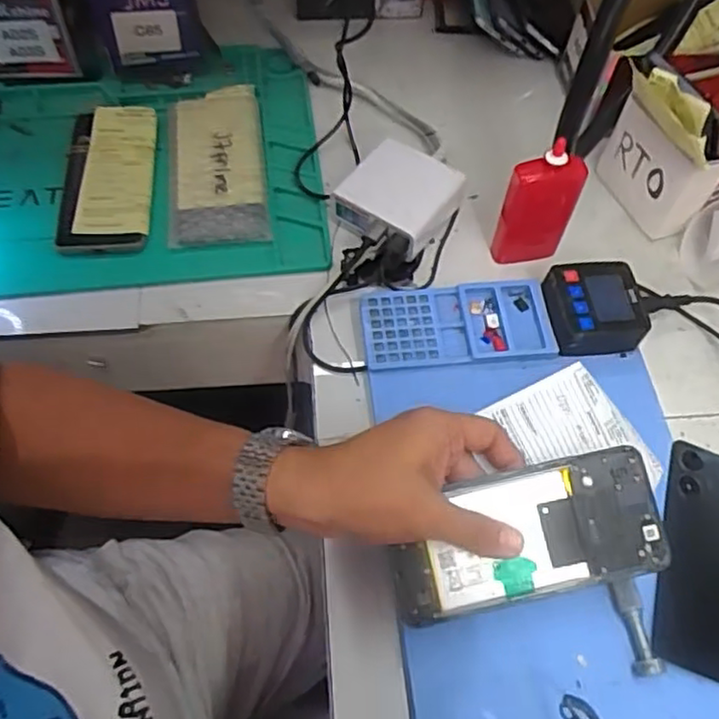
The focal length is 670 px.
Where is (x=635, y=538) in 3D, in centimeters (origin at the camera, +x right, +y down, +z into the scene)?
(16.4, 10.7, 39.6)

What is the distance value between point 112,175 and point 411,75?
34.6 centimetres

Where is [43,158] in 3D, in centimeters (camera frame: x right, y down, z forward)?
(-30.2, -19.3, 63.7)

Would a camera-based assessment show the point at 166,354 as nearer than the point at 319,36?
Yes

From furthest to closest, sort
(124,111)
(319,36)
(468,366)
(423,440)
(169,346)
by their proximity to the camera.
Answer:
(319,36), (124,111), (169,346), (468,366), (423,440)

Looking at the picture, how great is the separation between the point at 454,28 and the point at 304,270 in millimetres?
371

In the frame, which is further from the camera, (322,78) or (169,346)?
(322,78)

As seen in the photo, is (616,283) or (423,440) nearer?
(423,440)

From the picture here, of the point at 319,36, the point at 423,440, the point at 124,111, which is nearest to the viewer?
the point at 423,440

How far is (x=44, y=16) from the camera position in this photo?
2.060ft

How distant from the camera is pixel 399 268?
1.874ft

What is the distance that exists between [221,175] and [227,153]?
0.026 metres

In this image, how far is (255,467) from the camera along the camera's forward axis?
387mm

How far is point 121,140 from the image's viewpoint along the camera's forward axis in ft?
2.065

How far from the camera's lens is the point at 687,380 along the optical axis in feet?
1.749

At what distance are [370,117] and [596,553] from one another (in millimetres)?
477

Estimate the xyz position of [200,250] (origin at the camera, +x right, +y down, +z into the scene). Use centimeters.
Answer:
(-13.8, -9.4, 57.9)

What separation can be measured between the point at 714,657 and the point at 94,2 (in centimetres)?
73.1

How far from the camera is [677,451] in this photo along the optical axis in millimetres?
493

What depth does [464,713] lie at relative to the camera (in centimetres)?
40.2

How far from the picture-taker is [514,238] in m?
0.566

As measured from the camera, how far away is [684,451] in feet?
1.618

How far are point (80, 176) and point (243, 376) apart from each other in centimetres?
23.8
